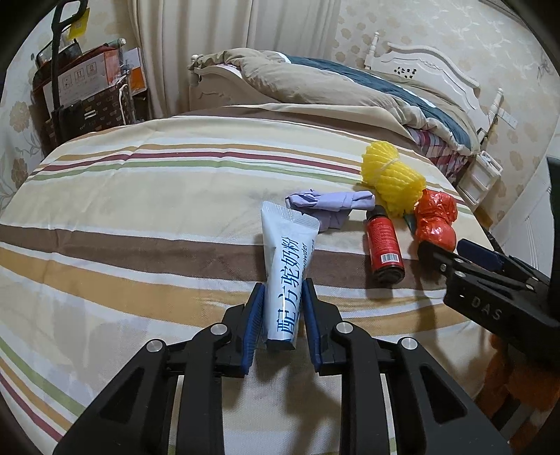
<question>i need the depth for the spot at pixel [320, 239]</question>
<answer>6.4 in</answer>
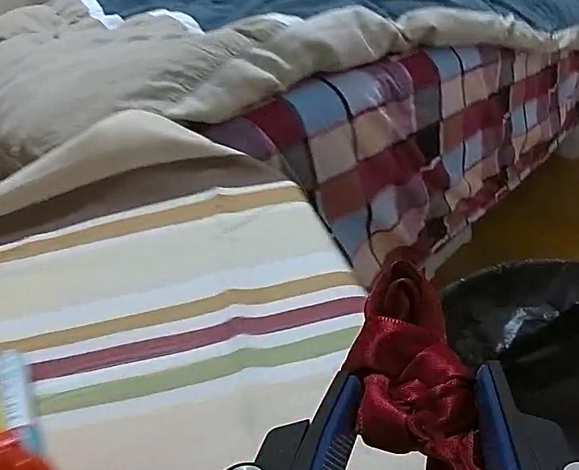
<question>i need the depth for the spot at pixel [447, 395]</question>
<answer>4.1 in</answer>
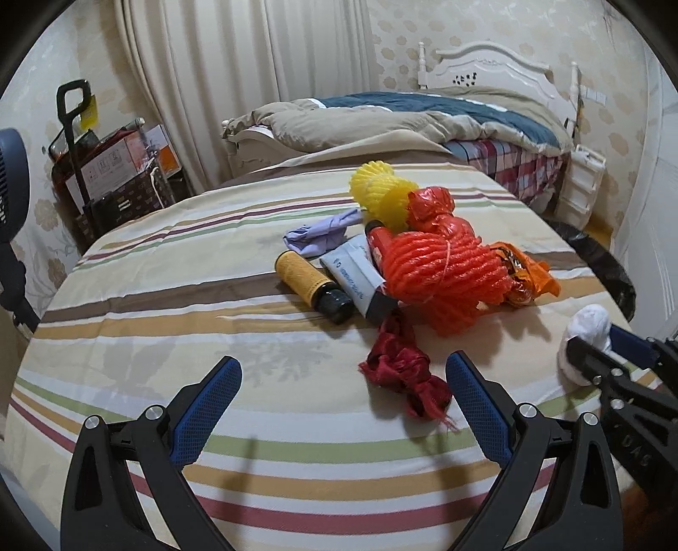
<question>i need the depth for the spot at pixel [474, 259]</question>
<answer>5.1 in</answer>
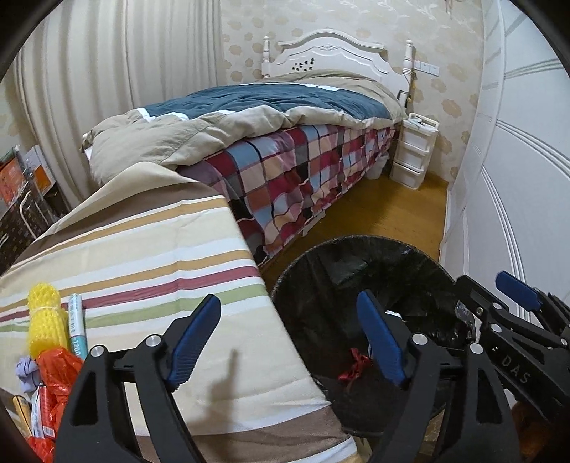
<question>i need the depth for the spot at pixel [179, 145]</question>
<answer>13.0 in</answer>
